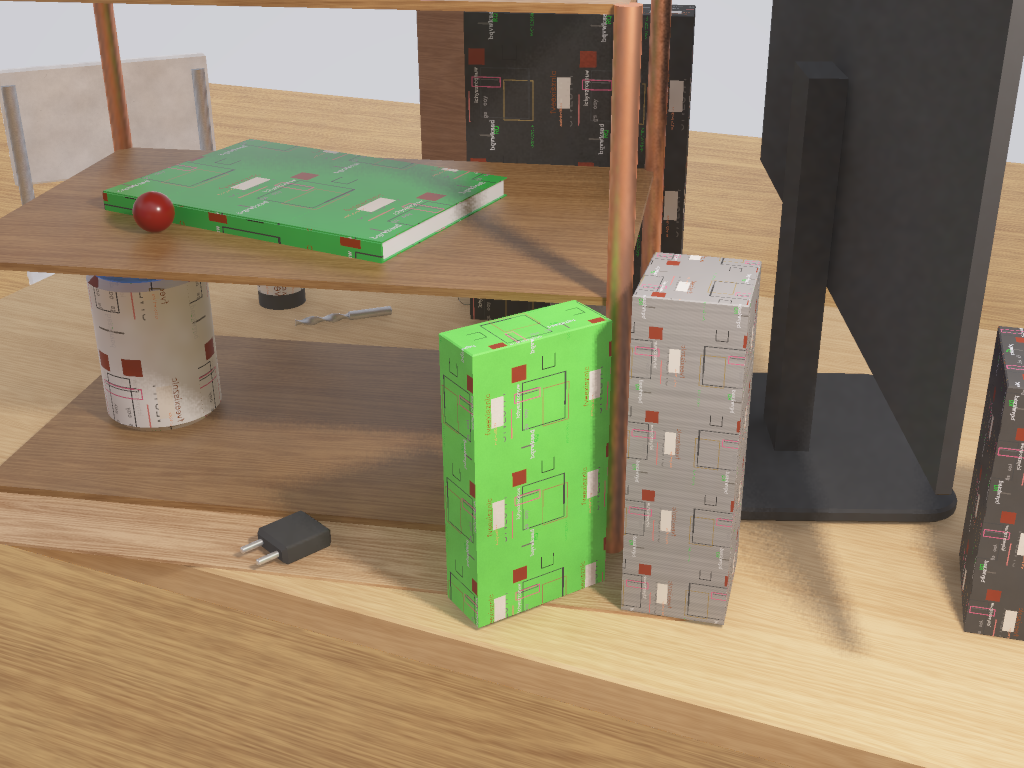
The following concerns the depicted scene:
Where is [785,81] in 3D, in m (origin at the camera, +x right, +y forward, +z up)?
(0.225, 1.040, 0.248)

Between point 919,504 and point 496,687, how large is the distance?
136.4 cm

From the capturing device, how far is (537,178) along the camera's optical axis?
3.216 feet

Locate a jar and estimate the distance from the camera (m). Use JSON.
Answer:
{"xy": [155, 350], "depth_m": 0.935}

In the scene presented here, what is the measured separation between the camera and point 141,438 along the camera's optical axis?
95.9cm

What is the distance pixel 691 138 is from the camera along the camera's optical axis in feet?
17.475

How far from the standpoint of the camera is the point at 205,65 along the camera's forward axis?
2.689m

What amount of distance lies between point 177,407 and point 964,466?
58.7cm

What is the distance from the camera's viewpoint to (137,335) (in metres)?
0.929

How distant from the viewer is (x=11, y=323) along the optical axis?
1.184 m

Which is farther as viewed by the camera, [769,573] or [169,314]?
[169,314]

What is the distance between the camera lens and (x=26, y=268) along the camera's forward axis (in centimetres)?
81.6

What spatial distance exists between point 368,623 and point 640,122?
520 millimetres

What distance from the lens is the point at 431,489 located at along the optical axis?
0.887 m

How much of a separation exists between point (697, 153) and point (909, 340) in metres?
4.568

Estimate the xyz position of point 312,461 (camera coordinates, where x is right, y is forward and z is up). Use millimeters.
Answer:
(-146, 925, -57)

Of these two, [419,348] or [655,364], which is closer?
[655,364]

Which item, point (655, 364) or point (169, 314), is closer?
point (655, 364)
